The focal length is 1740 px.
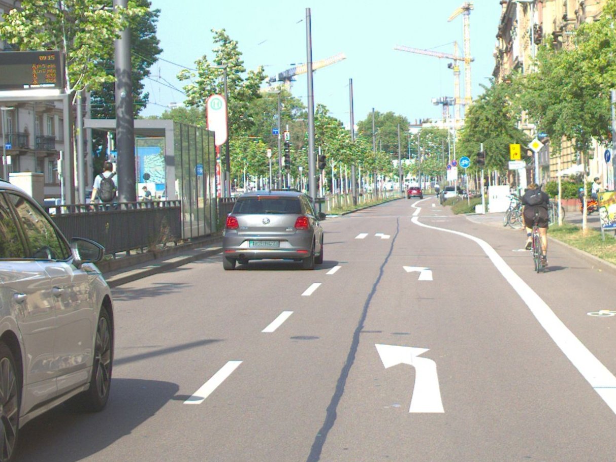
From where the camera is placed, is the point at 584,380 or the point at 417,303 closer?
the point at 584,380

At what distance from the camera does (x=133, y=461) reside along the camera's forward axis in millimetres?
9835

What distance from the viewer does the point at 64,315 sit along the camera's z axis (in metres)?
10.2

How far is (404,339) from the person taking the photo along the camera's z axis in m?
17.6

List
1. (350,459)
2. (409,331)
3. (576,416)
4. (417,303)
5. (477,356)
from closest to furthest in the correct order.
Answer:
(350,459) → (576,416) → (477,356) → (409,331) → (417,303)

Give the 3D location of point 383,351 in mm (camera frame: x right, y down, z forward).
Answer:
(714, 1123, 16382)

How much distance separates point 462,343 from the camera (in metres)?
17.2

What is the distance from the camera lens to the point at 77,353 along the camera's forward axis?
417 inches

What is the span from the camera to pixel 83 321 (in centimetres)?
1073

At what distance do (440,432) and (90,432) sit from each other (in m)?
2.22

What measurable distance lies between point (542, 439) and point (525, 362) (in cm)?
470

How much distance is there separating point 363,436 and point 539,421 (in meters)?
1.34

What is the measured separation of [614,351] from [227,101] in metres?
32.2

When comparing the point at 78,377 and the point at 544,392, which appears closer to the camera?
the point at 78,377

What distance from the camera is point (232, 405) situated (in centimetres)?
1242

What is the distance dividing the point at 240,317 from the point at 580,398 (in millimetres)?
7877

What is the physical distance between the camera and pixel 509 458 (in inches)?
396

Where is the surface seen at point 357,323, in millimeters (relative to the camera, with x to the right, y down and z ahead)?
(553, 1030, 19565)

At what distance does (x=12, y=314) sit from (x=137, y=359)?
6571 millimetres

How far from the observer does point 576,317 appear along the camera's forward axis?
20.4 m

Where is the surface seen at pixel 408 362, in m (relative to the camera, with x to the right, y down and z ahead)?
(0.89, 1.15, 15.34)

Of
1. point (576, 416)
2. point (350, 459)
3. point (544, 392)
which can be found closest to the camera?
point (350, 459)

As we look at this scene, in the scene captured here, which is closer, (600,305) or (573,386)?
(573,386)
